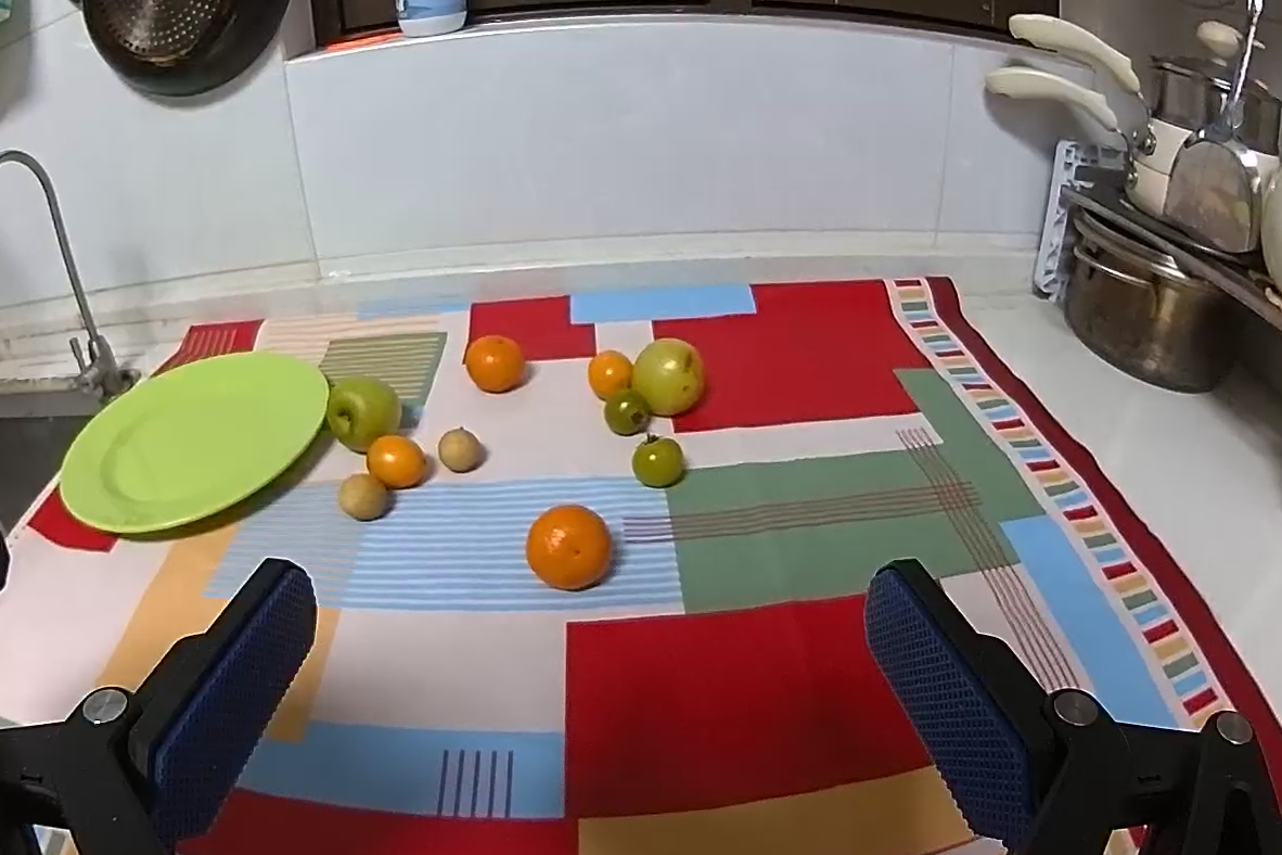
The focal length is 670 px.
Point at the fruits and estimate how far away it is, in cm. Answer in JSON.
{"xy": [568, 546], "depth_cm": 30.0}
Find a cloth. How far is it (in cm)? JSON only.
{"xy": [691, 703], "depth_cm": 25.3}
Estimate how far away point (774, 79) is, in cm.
51.1
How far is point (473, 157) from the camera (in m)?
0.541
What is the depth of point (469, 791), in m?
0.219
